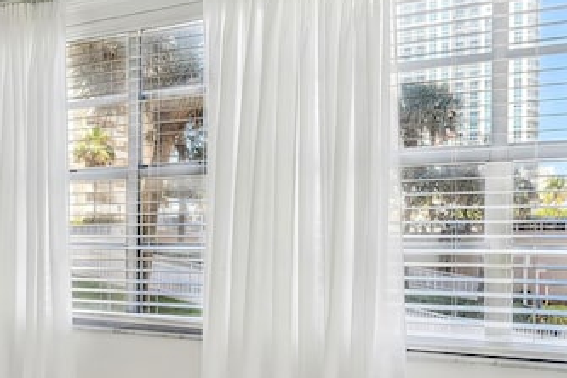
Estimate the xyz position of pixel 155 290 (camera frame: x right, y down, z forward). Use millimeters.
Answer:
(-630, 504, 3028)

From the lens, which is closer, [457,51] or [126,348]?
[457,51]

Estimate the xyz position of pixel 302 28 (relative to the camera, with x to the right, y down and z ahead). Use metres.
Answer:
(0.08, -0.63, 2.48)

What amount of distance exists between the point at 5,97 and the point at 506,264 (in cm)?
249

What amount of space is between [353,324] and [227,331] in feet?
1.83

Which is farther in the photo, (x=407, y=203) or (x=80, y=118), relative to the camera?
(x=80, y=118)

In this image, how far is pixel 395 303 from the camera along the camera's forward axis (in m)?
2.26

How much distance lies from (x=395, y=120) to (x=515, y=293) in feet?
2.60

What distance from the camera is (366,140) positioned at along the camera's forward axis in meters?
2.32

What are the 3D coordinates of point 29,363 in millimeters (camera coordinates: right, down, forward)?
(-1216, 840, 2927)

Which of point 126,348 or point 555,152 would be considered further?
point 126,348

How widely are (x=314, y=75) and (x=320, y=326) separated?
99 cm

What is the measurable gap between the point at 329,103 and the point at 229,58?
1.64 ft

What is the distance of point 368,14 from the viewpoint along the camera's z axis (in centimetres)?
236

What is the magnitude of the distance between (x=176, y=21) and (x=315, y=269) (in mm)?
1434

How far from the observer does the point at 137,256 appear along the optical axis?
121 inches

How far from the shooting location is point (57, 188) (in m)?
3.02

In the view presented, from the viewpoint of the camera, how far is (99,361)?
3049 mm

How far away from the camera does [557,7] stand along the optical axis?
2.28 meters

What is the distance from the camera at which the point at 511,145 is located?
2.32 meters

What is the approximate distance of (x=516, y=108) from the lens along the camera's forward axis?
7.66ft
